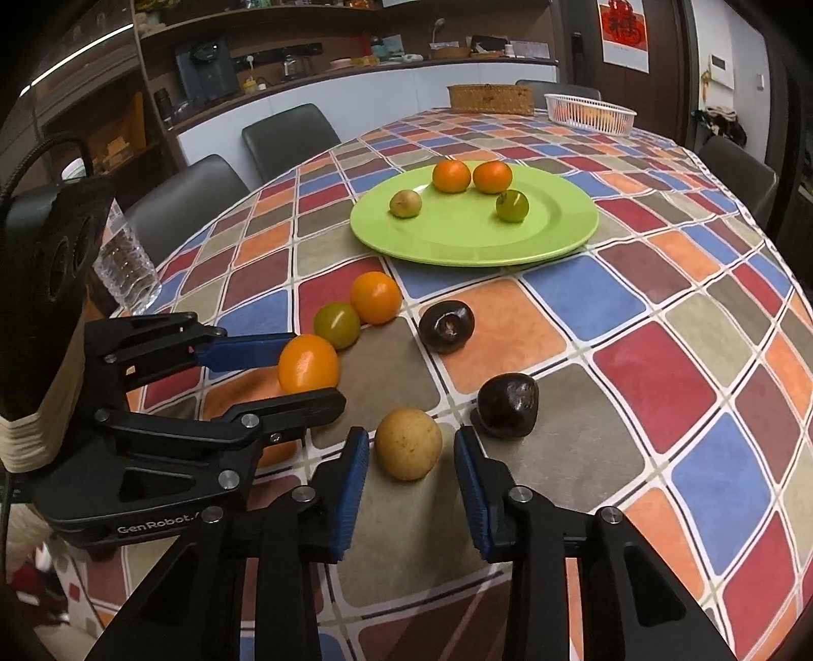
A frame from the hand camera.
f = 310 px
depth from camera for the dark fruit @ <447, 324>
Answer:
15.6 centimetres
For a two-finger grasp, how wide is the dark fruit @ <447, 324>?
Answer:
2.8 centimetres
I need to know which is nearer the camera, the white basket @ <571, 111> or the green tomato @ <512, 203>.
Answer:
the green tomato
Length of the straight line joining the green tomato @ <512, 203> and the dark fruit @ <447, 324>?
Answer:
14.0 centimetres
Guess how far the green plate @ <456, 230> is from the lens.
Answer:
24.2 centimetres
